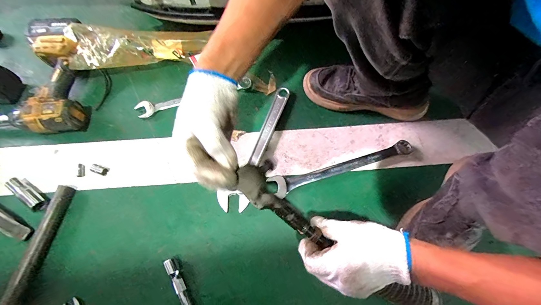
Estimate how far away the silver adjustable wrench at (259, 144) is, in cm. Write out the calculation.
Opposite edges: (289, 92), (221, 207)
Actual size parallel to the image plane ≈ 27.6 cm
Size in pixels = √((289 - 221)² + (207 - 92)²) = 134 px
Focal length ≈ 250 px
Depth = focal length · actual size / size in pixels = 250 · 27.6 / 134 = 51.5 cm
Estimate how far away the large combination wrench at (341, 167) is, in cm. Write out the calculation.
Opposite edges: (277, 187), (413, 149)
Actual size parallel to the image plane ≈ 28.8 cm
Size in pixels = √((413 - 277)² + (187 - 149)²) = 141 px
Depth = focal length · actual size / size in pixels = 250 · 28.8 / 141 = 51.1 cm
